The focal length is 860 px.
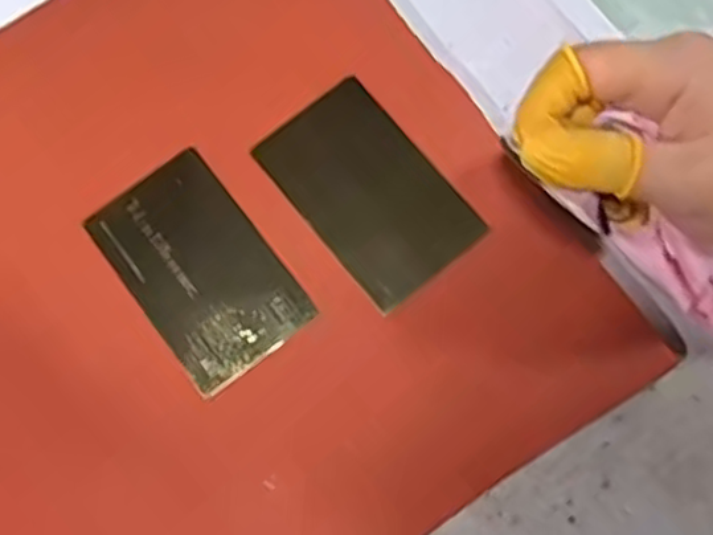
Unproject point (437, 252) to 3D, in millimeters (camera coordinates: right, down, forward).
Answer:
(31, -6, 329)

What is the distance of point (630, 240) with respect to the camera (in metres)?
0.333

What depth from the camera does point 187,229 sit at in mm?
331

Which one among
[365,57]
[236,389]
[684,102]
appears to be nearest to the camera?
[684,102]

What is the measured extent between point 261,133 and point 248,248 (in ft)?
0.158

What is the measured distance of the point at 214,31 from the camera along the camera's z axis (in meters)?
0.354

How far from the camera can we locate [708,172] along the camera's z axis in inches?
10.63

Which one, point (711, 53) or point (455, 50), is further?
point (455, 50)

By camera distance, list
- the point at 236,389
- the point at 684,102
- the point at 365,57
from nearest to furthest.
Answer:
the point at 684,102 → the point at 236,389 → the point at 365,57

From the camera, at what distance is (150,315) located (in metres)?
0.321

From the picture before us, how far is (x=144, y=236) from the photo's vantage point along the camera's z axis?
1.076 feet

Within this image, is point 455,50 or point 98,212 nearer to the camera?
point 98,212

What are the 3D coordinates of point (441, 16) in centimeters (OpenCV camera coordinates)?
(3.5, -10.5, 36.3)

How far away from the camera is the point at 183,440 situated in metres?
0.308

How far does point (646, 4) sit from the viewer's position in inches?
14.77

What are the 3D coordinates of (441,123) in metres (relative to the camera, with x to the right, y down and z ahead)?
(0.033, -0.057, 0.344)

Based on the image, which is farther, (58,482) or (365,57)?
(365,57)

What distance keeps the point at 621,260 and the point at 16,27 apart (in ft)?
0.876

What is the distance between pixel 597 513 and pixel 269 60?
0.215m

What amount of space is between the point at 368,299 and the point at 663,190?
108 millimetres

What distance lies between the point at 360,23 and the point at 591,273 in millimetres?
137

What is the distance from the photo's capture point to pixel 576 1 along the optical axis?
36.7 centimetres

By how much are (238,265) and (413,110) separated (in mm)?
93
